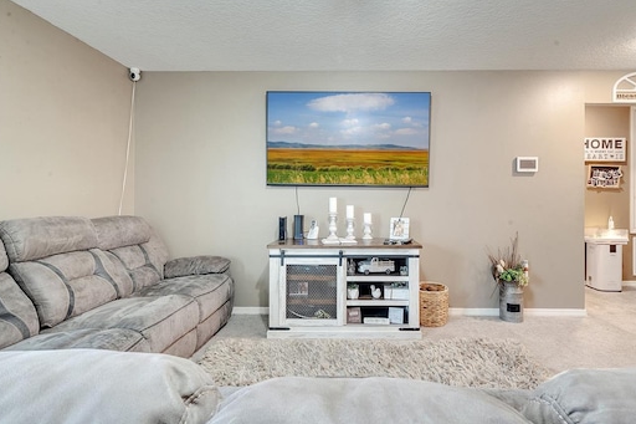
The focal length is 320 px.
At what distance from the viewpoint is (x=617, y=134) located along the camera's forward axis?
14.0 feet

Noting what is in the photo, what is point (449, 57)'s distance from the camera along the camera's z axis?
2949 mm

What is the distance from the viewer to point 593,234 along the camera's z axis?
4.38 meters

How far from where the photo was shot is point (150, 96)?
3684 millimetres

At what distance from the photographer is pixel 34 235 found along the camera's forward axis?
224 cm

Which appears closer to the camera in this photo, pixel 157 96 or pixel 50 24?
pixel 50 24

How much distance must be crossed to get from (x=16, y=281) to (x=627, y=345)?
4.49 meters

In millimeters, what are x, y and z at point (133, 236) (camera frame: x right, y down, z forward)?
(-1665, 213, 3170)

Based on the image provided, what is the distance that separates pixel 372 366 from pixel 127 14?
3.16 m

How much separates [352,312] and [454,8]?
2.59 meters

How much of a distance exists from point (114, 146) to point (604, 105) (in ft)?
17.1

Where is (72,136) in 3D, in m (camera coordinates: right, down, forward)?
(-2.10, -0.67, 2.99)

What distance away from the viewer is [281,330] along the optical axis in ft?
9.84

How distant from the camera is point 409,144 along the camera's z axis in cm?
337

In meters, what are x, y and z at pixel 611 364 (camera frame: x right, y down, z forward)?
(2.21, 1.15, 2.30)

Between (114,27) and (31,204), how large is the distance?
1.52 meters

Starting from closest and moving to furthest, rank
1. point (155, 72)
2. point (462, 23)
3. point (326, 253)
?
point (462, 23)
point (326, 253)
point (155, 72)

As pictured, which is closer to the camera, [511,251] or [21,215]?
[21,215]

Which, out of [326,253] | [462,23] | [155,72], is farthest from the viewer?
[155,72]

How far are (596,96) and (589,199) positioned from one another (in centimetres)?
201

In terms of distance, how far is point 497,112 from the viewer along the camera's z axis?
327 cm

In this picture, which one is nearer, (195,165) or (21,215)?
(21,215)

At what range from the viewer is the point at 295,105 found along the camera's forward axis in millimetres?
3466
